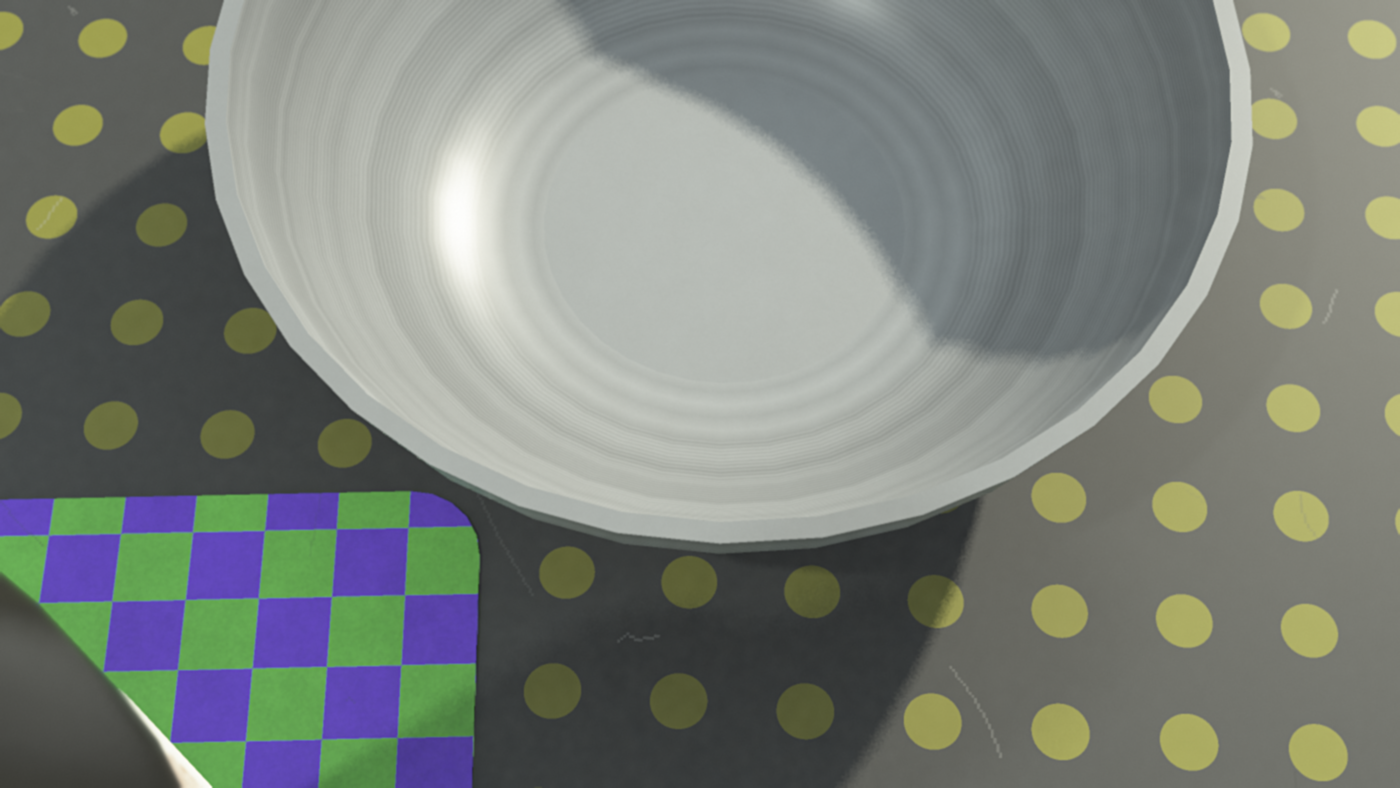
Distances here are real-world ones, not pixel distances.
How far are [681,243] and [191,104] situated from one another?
94 mm

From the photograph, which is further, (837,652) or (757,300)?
(757,300)

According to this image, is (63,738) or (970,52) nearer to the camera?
(63,738)

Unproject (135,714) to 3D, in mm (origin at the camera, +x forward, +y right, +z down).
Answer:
(149, -47, 26)

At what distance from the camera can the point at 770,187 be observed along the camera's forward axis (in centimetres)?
31.4

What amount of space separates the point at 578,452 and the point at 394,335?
3.4cm

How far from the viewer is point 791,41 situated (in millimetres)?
327

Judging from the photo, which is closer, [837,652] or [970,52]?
[837,652]

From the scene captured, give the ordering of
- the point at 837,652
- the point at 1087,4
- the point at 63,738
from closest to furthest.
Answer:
the point at 63,738
the point at 837,652
the point at 1087,4

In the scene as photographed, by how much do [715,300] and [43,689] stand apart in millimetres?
187

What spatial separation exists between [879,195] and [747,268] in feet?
0.089

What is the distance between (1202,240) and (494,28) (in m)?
0.130

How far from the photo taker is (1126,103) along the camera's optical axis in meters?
0.294

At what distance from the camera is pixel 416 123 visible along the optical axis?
30.7 cm

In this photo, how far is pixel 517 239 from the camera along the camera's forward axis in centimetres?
30.8

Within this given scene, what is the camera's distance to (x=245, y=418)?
29.8 cm

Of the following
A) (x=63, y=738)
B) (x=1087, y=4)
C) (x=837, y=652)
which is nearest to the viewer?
(x=63, y=738)

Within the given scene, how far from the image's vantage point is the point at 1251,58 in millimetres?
332

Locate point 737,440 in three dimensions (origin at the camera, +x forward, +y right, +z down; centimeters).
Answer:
(29.1, 0.6, 0.7)

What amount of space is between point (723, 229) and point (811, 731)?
88 millimetres

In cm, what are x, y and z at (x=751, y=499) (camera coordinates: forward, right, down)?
(27.2, 0.8, 1.6)

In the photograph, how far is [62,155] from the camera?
321 mm

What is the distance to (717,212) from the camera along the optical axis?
12.26 inches
